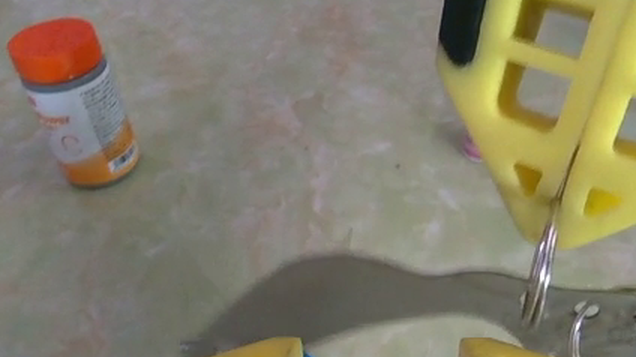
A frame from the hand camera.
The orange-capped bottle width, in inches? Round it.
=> 2 in.
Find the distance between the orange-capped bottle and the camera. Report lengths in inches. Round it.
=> 15 in.
